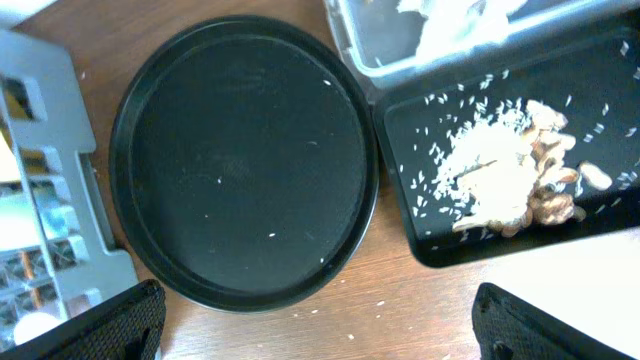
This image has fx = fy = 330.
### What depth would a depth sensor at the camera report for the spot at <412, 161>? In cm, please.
36.6

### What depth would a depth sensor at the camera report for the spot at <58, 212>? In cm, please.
39.9

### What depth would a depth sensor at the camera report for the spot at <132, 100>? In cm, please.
43.5

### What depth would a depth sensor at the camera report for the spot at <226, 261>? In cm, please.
42.4

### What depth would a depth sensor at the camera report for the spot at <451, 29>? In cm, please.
33.4

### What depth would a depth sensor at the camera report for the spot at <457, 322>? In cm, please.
35.9

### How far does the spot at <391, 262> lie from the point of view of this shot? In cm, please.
37.6

